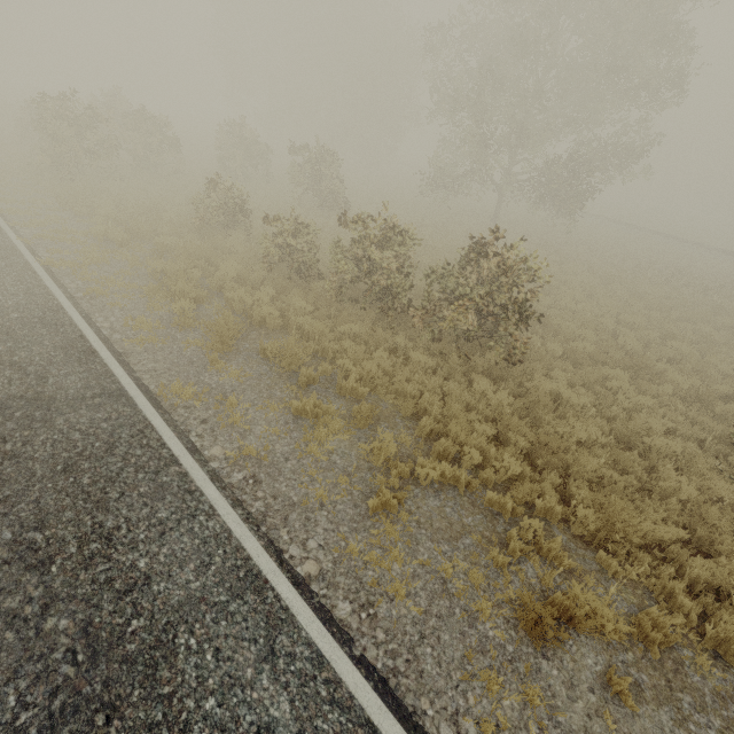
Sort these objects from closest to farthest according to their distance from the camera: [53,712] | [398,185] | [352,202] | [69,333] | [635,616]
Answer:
[53,712], [635,616], [69,333], [352,202], [398,185]

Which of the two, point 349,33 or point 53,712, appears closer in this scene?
point 53,712

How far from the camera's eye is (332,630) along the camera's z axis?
3.90 m

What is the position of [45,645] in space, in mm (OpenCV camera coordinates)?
(-2912, 2518, 3322)

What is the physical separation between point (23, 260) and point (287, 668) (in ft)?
38.3

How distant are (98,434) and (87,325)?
3.56 metres

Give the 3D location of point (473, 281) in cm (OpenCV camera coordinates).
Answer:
(253, -204, 875)

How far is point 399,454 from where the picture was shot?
20.8 ft

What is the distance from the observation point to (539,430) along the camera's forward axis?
24.7ft

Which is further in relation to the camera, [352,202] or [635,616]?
[352,202]

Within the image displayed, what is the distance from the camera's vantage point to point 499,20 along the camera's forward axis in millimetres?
22125

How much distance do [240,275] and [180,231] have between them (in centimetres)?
456

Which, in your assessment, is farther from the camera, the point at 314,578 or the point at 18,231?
the point at 18,231

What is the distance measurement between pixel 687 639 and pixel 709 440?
200 inches

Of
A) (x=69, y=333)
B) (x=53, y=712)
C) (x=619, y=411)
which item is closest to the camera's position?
(x=53, y=712)

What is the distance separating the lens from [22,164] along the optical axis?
56.5ft

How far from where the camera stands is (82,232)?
1209 centimetres

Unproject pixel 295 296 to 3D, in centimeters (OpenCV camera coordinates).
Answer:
(-200, -197, 1024)

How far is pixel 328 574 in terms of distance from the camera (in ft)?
14.6

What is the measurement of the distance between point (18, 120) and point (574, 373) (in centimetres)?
3153

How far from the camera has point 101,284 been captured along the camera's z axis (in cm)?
944
